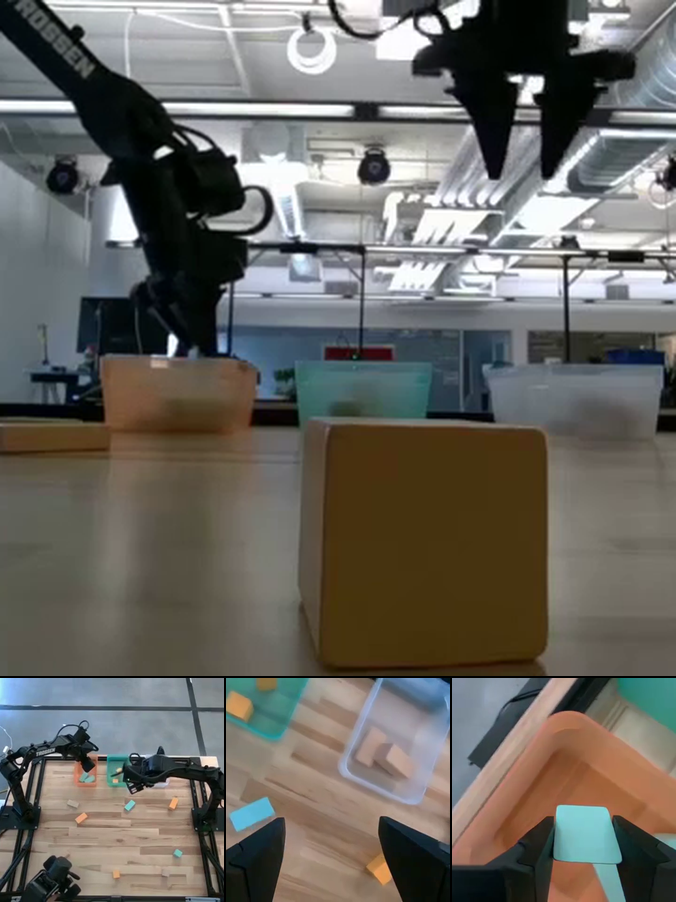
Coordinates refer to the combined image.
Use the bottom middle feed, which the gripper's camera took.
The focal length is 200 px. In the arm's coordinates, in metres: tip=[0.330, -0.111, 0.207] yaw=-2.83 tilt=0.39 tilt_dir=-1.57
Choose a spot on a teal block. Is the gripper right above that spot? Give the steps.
Teal block: pixel (252, 813)
Spot straight below the gripper: (305, 803)
Offset right in the image ≈ -0.080 m
Offset up in the image ≈ -0.014 m
Image right, in the arm's axes = (cos(yaw), sin(yaw)) = (cos(-2.83), sin(-2.83)) = (-0.952, -0.307)
Image up, in the arm's axes = (-sin(yaw), cos(yaw)) = (0.307, -0.952)
Move = offset right × image right + offset up × image up = -0.080 × (-0.952, -0.307) + (-0.014) × (0.307, -0.952) = (0.072, 0.038) m
Goal = tip + move = (0.330, -0.111) + (0.072, 0.038) = (0.402, -0.073) m
Distance to move = √(0.072² + 0.038²) = 0.081 m
Lined up (within 0.02 m)? 0.081 ≥ 0.02, so no
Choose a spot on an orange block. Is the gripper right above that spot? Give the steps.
Orange block: pixel (380, 868)
Spot straight below the gripper: (305, 803)
Offset right in the image ≈ 0.116 m
Offset up in the image ≈ -0.103 m
Image right, in the arm's axes = (cos(yaw), sin(yaw)) = (cos(-2.83), sin(-2.83)) = (-0.952, -0.307)
Image up, in the arm's axes = (-sin(yaw), cos(yaw)) = (0.307, -0.952)
Move = offset right × image right + offset up × image up = 0.116 × (-0.952, -0.307) + (-0.103) × (0.307, -0.952) = (-0.142, 0.062) m
Goal = tip + move = (0.330, -0.111) + (-0.142, 0.062) = (0.188, -0.049) m
Distance to move = √((-0.142)² + 0.062²) = 0.155 m
Lined up (within 0.02 m)? 0.155 ≥ 0.02, so no
